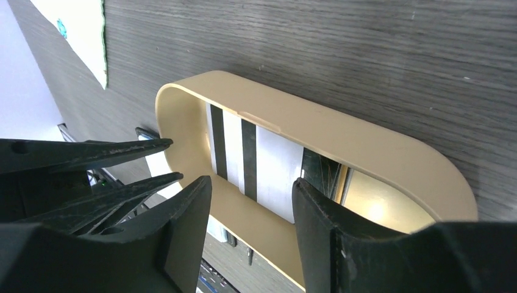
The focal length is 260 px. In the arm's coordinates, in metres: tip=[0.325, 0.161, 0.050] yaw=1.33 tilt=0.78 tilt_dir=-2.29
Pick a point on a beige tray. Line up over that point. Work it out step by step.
Beige tray: pixel (386, 155)
Spot straight below the gripper: (277, 162)
Gap right in the picture ≈ 0.061 m
Gap up in the picture ≈ 0.037 m
Picture right, in the arm's axes = (cos(yaw), sin(yaw)) = (cos(1.33), sin(1.33)) = (0.238, 0.971)
Picture up, in the arm's axes = (-sin(yaw), cos(yaw)) = (-0.971, 0.238)
Move = gap right × picture right + gap up × picture up = 0.061 × (0.238, 0.971) + 0.037 × (-0.971, 0.238) = (-0.021, 0.068) m
Goal = tip + move = (0.325, 0.161) + (-0.021, 0.068) = (0.304, 0.229) m
Distance to move = √((-0.021)² + 0.068²) = 0.071 m
Lined up already (within 0.02 m)? 0.071 ≥ 0.02, so no
